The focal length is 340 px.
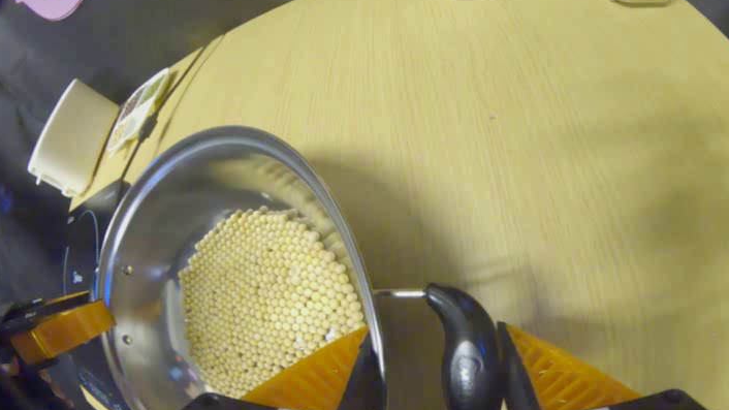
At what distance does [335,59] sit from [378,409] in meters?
0.32

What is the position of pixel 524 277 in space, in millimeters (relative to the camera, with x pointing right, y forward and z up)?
(86, 163, -46)

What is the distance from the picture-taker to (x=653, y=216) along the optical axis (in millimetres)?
138

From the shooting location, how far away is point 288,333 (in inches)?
8.48

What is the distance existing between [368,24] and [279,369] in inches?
14.63

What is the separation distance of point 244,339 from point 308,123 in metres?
0.21

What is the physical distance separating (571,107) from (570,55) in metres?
0.06

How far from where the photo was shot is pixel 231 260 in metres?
0.26

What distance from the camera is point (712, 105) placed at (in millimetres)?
131

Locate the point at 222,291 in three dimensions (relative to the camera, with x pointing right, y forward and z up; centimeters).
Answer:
(-12.3, 25.5, -8.1)

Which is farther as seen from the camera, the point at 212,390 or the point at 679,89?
the point at 212,390

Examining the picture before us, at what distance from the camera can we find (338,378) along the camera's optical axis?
10.3 cm

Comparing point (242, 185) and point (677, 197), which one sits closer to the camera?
point (677, 197)

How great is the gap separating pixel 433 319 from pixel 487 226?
6.9 cm

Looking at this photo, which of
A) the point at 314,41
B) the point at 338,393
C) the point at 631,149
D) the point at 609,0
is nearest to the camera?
the point at 338,393

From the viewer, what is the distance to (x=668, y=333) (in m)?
0.11

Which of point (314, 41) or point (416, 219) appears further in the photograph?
point (314, 41)

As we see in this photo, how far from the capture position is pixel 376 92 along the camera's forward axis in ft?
0.86

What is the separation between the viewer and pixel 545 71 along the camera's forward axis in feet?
0.67

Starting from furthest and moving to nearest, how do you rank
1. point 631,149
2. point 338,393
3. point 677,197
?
point 631,149, point 677,197, point 338,393

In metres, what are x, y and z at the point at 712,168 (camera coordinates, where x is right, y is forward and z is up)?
(0.220, 0.123, 0.026)

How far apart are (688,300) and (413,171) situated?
19.9 centimetres

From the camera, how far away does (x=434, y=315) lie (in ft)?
0.58
